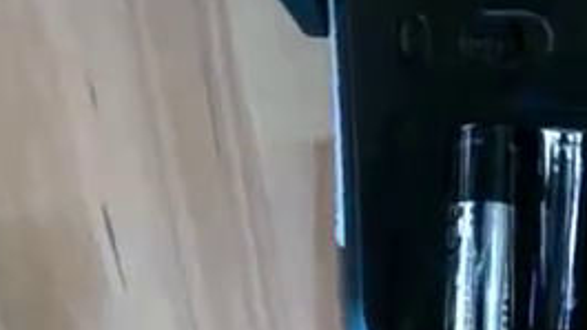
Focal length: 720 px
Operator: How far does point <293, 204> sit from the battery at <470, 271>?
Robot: 6.4cm
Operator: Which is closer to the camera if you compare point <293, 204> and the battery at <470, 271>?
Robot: The battery at <470, 271>
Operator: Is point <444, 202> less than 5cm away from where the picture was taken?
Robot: No
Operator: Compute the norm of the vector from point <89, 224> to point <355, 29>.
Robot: 9.6cm
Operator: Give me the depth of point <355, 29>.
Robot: 10.2cm
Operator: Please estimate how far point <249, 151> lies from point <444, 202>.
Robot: 6.4cm
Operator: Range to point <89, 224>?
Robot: 17.3cm
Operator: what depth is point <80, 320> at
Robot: 17.7cm
